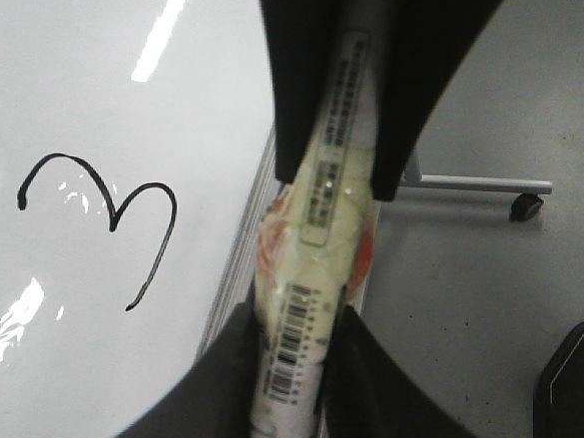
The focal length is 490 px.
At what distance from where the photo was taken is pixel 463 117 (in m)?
1.313

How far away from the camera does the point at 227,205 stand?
1.012 feet

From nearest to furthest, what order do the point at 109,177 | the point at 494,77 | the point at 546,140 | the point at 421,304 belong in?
the point at 109,177 < the point at 421,304 < the point at 546,140 < the point at 494,77

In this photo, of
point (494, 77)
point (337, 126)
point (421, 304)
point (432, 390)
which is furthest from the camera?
point (494, 77)

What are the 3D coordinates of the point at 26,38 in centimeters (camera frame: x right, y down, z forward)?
(-13.9, -9.4, 25.9)

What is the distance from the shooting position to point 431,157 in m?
1.283

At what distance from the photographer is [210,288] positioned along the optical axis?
290 millimetres

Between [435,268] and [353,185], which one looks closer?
[353,185]

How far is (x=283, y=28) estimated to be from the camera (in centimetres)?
9.5

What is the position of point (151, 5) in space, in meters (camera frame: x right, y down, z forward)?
(-0.087, -0.133, 0.306)

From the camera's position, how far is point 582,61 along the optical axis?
1.292 metres

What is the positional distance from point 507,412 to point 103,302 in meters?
0.930

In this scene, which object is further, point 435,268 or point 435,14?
point 435,268

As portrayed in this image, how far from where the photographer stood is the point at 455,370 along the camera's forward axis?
102.8cm

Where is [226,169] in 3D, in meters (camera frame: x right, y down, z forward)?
(-0.041, -0.031, 0.314)

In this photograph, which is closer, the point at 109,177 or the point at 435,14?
the point at 435,14

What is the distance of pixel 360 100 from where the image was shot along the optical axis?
101 mm

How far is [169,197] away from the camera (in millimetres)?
287

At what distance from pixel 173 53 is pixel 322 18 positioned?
0.237 meters

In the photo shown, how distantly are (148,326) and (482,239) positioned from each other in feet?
3.346

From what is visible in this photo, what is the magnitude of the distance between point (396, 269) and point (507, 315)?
0.253m

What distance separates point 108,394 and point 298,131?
0.199 metres

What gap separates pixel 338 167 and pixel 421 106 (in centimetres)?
2.1
